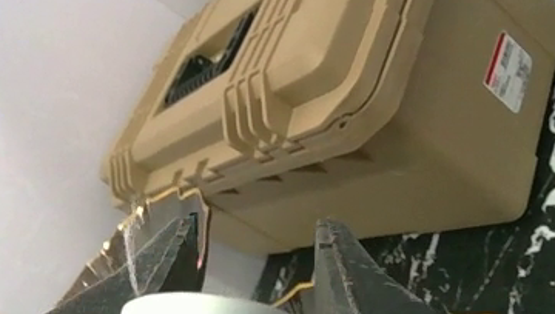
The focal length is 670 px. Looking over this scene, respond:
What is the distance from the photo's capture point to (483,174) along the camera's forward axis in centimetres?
45.9

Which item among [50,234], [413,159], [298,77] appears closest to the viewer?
[298,77]

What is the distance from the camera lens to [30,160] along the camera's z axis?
28.58 inches

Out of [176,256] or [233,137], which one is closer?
[176,256]

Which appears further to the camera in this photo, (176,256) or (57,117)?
(57,117)

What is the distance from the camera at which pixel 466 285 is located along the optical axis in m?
0.500

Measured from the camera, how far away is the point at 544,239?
1.513 feet

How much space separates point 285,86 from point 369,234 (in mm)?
233

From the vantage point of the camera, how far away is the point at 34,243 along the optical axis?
2.333 feet

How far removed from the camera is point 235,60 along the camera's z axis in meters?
0.529

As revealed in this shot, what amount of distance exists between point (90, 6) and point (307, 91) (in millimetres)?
474

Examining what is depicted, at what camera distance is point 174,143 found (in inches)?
22.61

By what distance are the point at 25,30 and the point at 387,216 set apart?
466 mm

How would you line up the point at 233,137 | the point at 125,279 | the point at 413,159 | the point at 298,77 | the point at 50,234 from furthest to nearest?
the point at 50,234 > the point at 233,137 > the point at 413,159 > the point at 298,77 > the point at 125,279

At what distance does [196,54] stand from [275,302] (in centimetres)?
27.6

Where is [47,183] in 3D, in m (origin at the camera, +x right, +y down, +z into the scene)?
(-0.251, 0.029, 0.731)

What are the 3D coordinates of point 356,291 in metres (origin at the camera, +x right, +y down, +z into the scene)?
(0.012, 0.020, 0.100)

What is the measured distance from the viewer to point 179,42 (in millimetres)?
731

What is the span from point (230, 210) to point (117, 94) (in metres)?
0.227

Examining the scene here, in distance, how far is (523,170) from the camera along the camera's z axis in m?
0.484

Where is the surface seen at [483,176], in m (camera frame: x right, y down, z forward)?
(0.142, 0.013, 0.459)

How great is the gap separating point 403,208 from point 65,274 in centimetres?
39.0

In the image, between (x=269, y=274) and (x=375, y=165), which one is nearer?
(x=375, y=165)
